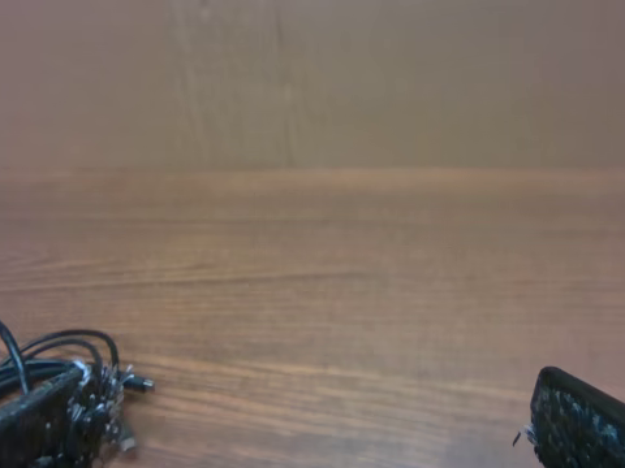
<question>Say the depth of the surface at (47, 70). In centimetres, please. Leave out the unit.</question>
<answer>64.5</answer>
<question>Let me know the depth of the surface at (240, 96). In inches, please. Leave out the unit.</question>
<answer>24.0</answer>
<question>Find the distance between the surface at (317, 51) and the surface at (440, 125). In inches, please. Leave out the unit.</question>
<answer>7.7</answer>
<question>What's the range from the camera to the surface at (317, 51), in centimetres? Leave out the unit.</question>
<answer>55.8</answer>
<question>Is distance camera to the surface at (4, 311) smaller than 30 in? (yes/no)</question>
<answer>Yes</answer>
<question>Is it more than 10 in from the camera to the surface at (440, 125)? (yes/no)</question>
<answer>Yes</answer>
